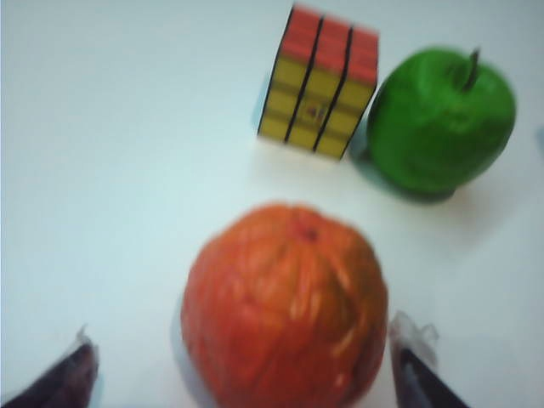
Checking: how far is pixel (x=457, y=93) from my camera right now?
20.1 cm
How much is the distance from pixel (x=6, y=242) to pixel (x=445, y=54)?
23.9 cm
Give me the direct distance from pixel (x=235, y=235) to pixel (x=416, y=294).
12.1 cm
